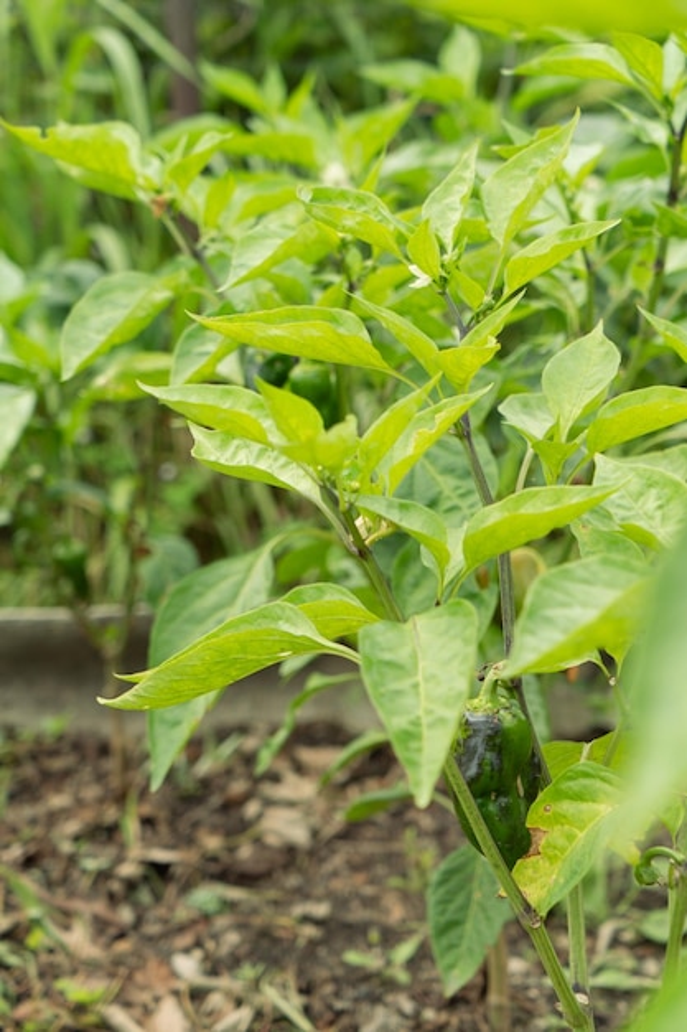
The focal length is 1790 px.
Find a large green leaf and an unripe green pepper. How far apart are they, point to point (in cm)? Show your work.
Large green leaf: pixel (229, 658), depth ≈ 75.0 cm
Unripe green pepper: pixel (498, 769), depth ≈ 80.9 cm
Offset in the image plane ≈ 12.9 cm
Depth offset = 80.9 − 75.0 = 5.9 cm
Distance = √(offset in the image plane² + depth offset²) = √(12.9² + 5.9²) = 14.2 cm
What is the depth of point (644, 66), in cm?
96.5
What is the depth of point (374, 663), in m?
0.70
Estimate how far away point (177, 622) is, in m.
1.05
